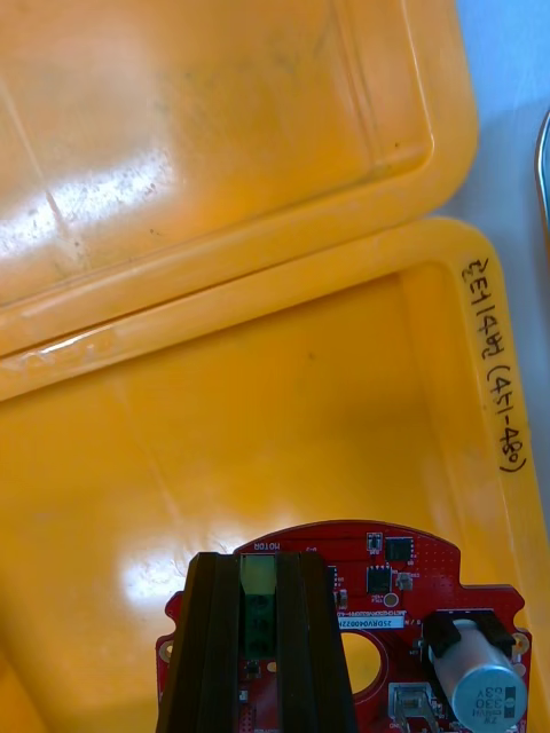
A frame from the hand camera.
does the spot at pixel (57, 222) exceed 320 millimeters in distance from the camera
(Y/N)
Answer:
N
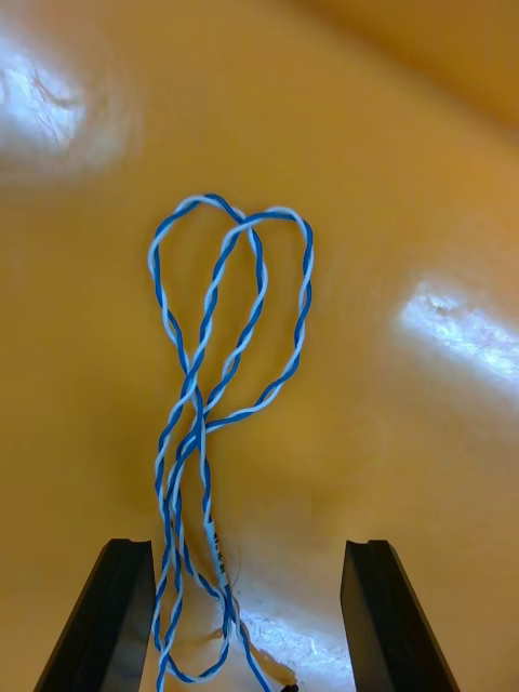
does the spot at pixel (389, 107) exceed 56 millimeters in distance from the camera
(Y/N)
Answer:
Y
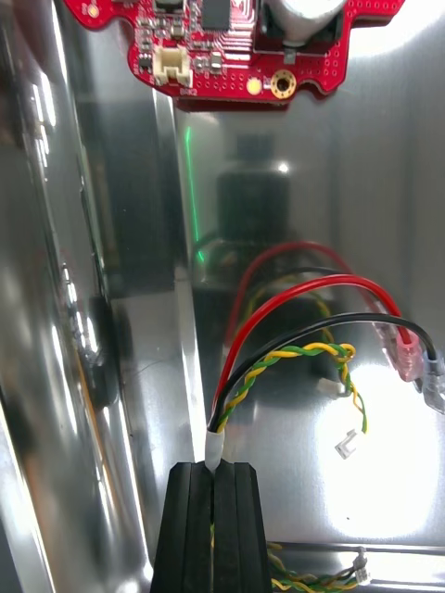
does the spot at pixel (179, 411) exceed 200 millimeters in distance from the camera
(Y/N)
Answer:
N
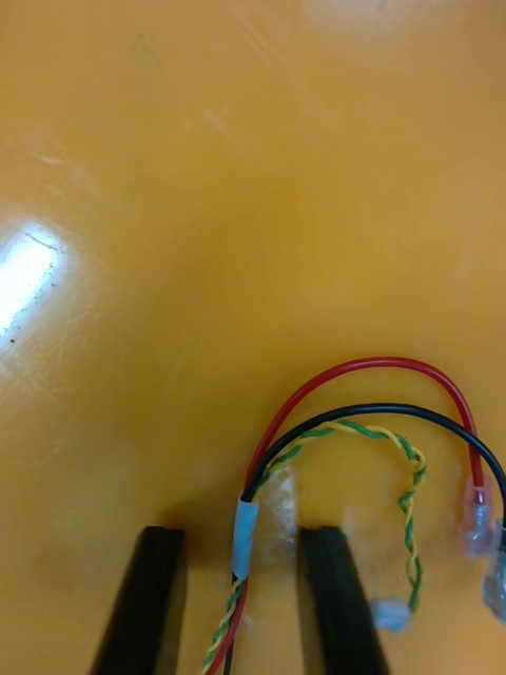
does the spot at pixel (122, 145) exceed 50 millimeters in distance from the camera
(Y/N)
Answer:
Y
